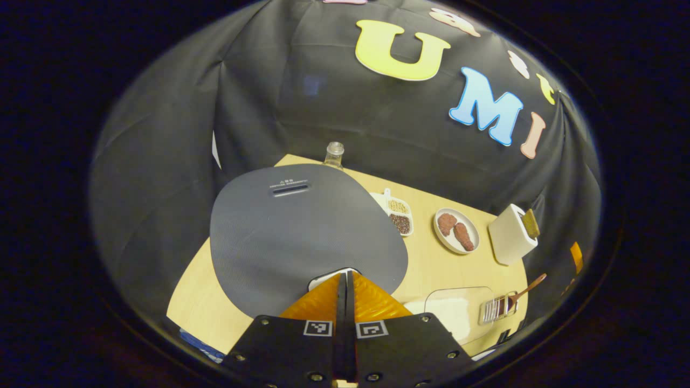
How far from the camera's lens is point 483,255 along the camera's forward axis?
464 mm

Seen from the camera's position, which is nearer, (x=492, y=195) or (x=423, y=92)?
(x=423, y=92)

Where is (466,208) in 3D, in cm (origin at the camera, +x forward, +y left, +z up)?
(67.3, -57.2, -5.4)

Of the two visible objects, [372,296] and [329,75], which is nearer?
[372,296]

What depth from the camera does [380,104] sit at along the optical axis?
492 millimetres

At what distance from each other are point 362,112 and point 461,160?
458 millimetres

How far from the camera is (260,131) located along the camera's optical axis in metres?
0.58

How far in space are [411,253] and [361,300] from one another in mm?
388

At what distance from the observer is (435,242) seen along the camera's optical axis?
48.0 centimetres

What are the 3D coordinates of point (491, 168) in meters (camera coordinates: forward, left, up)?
(0.575, -0.679, 0.158)

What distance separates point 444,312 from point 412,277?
0.505 ft

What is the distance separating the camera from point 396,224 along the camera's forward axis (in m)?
0.49

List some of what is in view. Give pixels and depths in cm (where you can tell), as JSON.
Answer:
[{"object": "small glass bottle", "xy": [333, 155]}, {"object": "pale button", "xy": [325, 278]}, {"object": "holder", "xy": [498, 306]}, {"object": "wooden table", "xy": [432, 264], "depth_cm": 41.1}]

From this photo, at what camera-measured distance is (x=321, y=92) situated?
47.7 centimetres

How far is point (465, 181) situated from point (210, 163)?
3.724 ft

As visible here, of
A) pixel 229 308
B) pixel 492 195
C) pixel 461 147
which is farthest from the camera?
pixel 492 195

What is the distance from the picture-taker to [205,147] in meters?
0.49

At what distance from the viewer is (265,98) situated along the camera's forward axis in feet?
1.59
